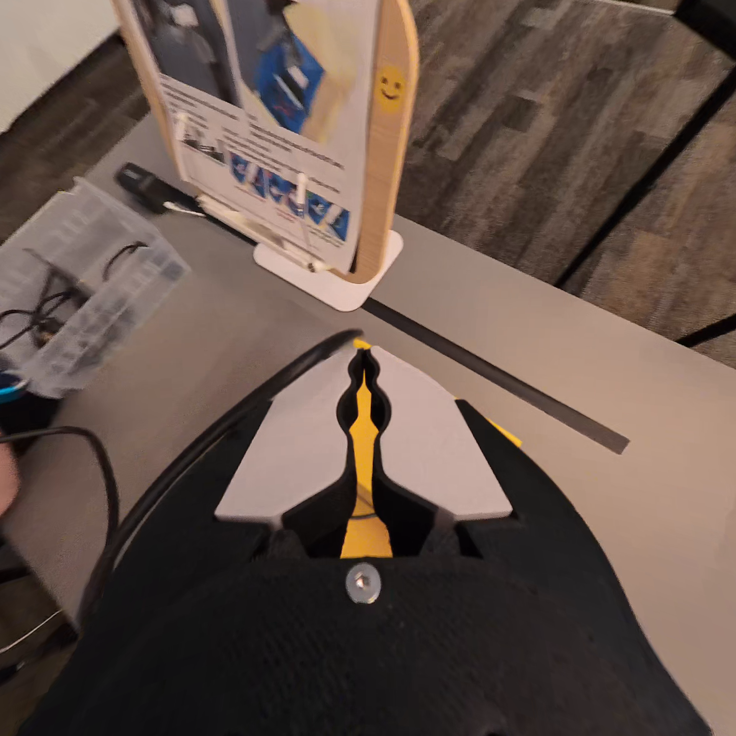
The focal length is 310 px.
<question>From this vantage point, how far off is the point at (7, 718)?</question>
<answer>14.5 inches</answer>
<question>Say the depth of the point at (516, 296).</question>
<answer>18.5 inches</answer>
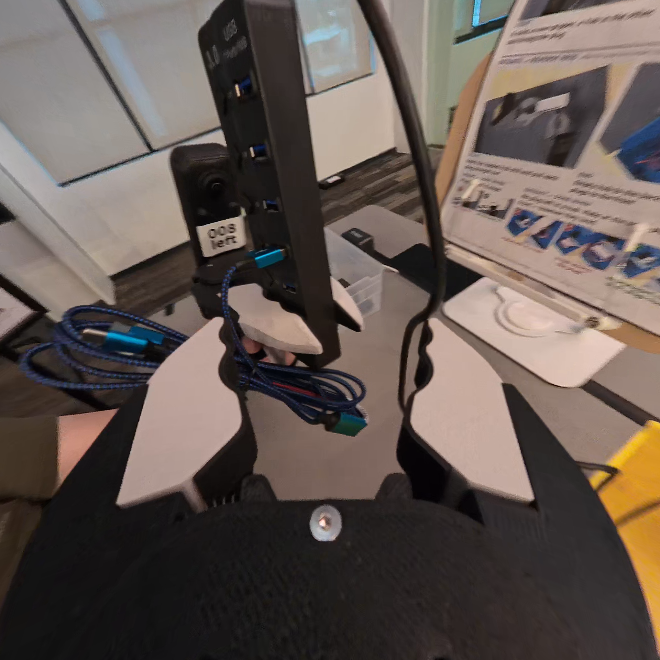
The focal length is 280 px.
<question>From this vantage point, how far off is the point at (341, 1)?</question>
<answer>92.7 inches</answer>
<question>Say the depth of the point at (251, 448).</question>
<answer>3.0 inches</answer>
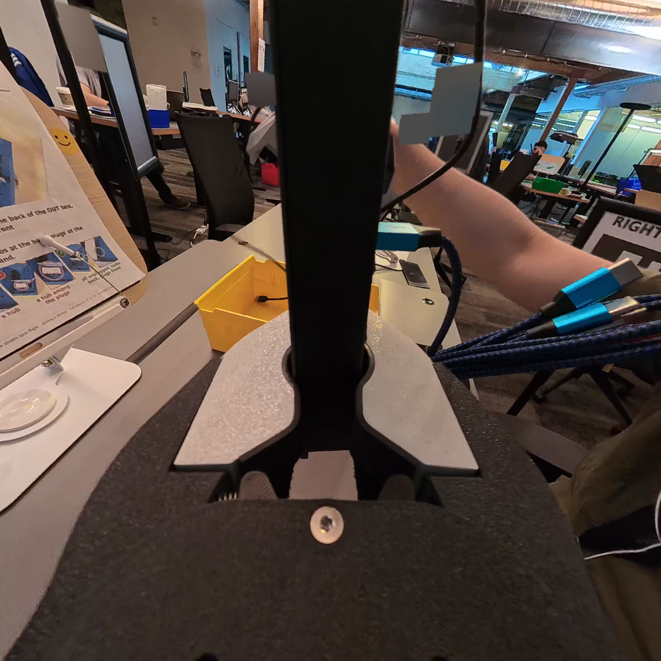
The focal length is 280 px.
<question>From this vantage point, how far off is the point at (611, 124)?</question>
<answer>195.9 inches</answer>
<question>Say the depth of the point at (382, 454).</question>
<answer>2.7 inches</answer>
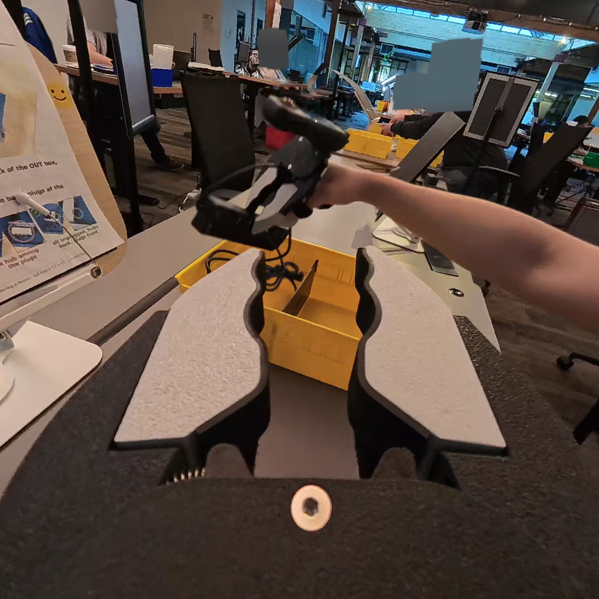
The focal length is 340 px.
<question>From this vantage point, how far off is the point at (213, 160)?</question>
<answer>53.2 inches</answer>
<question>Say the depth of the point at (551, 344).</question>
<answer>73.2 inches</answer>
